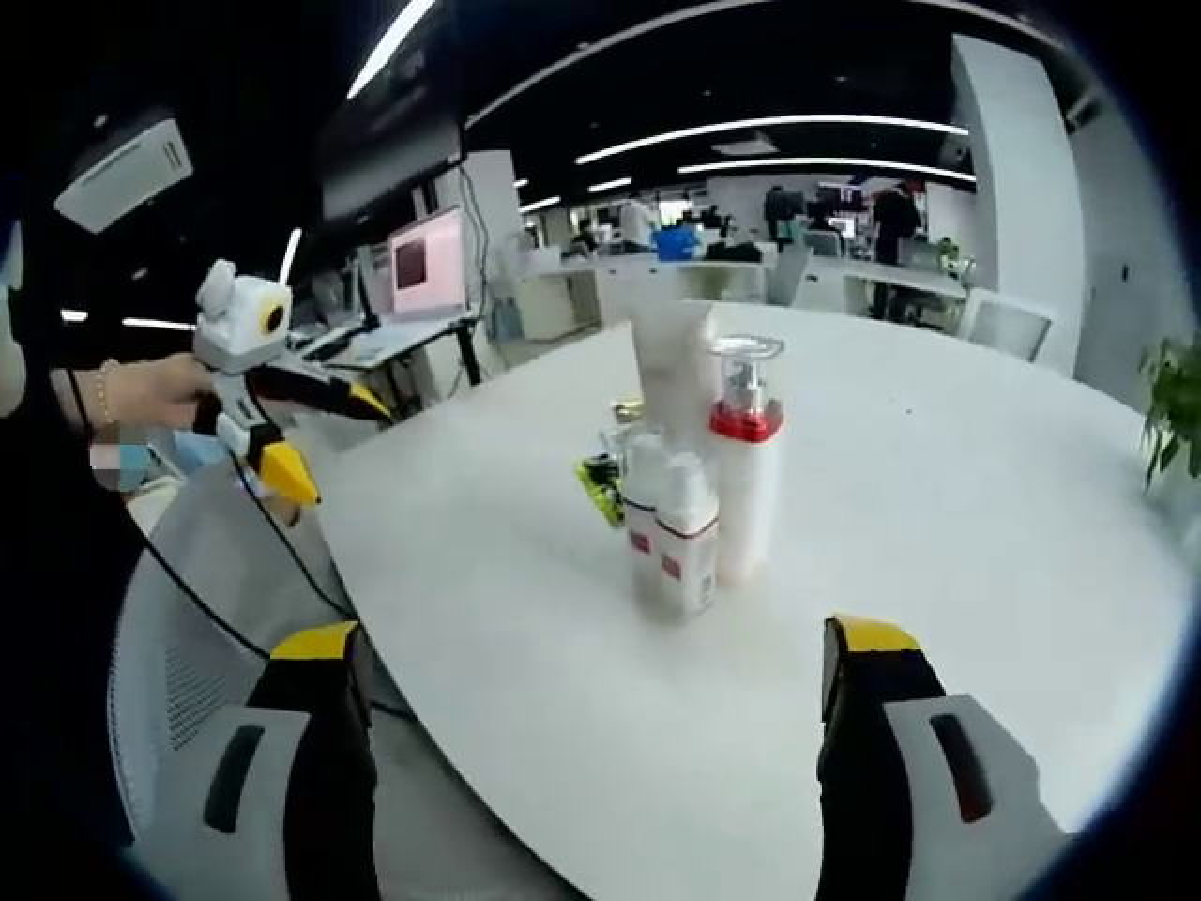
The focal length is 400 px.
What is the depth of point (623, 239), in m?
3.863
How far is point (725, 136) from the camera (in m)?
3.705
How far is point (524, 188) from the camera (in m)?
4.379
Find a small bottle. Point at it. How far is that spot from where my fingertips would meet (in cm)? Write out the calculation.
Where the fingertips would meet: pixel (627, 615), depth ≈ 12.8 cm
Small bottle: pixel (685, 515), depth ≈ 20.1 cm
Forward = object depth − fingertip depth = 20.1 − 12.8 = 7.3 cm
Right of the fingertips ≈ 3.6 cm
Down from the fingertips ≈ -2.3 cm
Straight-line distance = √(forward² + right² + down²) = √(7.3² + 3.6² + (-2.3)²) = 8.5 cm
